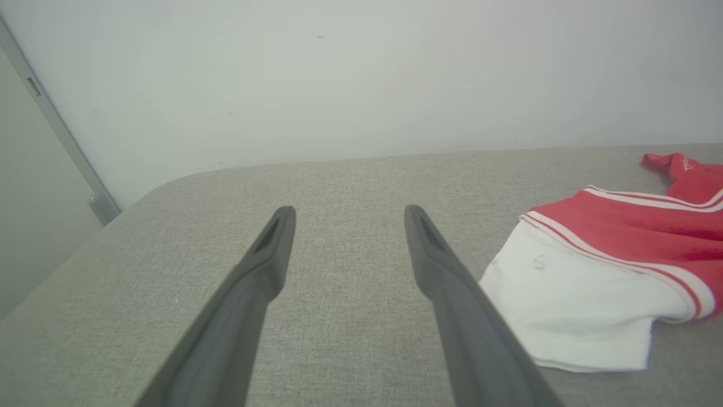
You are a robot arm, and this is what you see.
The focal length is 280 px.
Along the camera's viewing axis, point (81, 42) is 49.8 cm out.
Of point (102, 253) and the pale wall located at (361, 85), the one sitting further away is the pale wall located at (361, 85).
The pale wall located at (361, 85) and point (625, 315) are 48.6 cm apart.
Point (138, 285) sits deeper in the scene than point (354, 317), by 5.1 cm.
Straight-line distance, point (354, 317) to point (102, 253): 29.9 cm.
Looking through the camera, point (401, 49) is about 48.5 cm away.
